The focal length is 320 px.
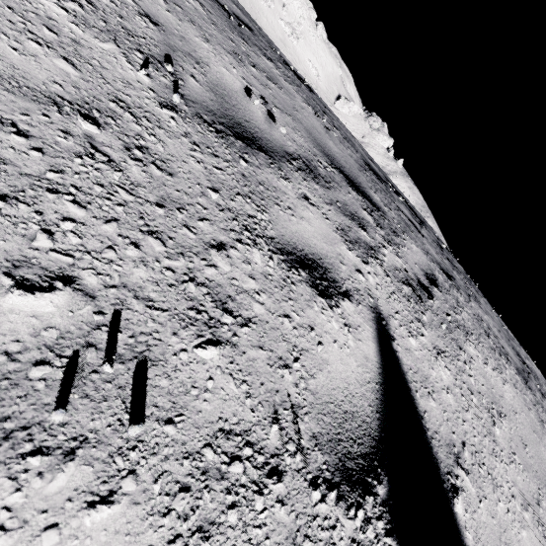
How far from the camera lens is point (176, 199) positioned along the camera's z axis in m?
1.48

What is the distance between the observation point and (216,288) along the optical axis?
138cm

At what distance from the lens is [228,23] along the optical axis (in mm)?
3666

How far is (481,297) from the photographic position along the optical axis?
7.69m

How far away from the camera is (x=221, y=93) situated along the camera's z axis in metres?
2.41

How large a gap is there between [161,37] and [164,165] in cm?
132

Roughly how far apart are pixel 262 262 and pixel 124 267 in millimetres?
752

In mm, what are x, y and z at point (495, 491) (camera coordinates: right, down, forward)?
(1535, 1516, 2258)

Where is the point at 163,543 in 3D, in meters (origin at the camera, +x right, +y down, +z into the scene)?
(-0.29, 0.71, 0.80)

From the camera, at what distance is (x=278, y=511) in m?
1.07

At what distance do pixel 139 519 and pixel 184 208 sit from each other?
46.3 inches

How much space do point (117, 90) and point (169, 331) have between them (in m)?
1.31

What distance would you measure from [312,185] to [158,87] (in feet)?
4.53

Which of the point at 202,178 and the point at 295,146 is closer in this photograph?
the point at 202,178

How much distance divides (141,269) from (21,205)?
0.42m

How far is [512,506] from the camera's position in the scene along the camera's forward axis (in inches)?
92.0

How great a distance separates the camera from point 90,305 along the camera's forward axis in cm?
97

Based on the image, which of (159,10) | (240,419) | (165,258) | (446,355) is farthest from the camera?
(446,355)

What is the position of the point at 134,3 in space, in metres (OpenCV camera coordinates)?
(-0.97, -1.87, 2.18)

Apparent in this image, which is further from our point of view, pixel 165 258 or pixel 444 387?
pixel 444 387

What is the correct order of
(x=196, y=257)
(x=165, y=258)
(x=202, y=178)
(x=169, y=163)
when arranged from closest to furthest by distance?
(x=165, y=258) → (x=196, y=257) → (x=169, y=163) → (x=202, y=178)

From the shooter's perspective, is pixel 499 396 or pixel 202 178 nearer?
pixel 202 178

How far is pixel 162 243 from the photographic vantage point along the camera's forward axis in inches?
50.9
